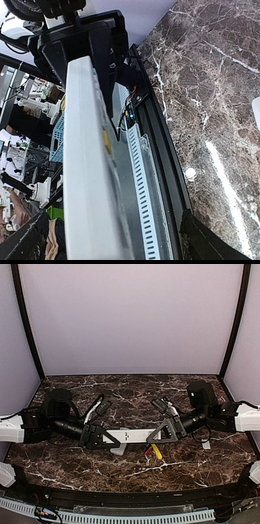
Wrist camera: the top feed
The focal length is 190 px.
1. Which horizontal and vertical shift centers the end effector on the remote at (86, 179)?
Left by 1.1 centimeters, up by 3.9 centimeters.
